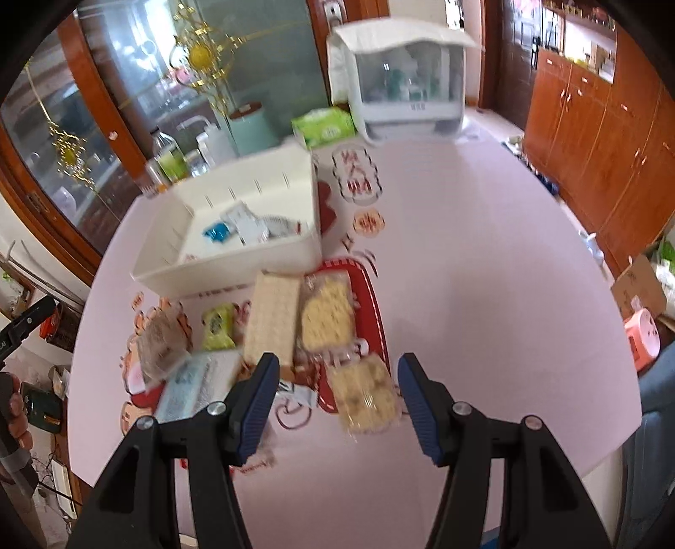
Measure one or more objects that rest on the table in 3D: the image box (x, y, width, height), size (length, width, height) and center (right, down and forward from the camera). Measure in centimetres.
1. clear packaged biscuit: [327, 354, 74, 80]; [7.9, 6.2, 3.1]; [3.0, 12.8, 24.9] cm
2. green snack packet: [202, 303, 34, 48]; [7.2, 4.6, 2.8]; [-16.4, 7.2, 32.5] cm

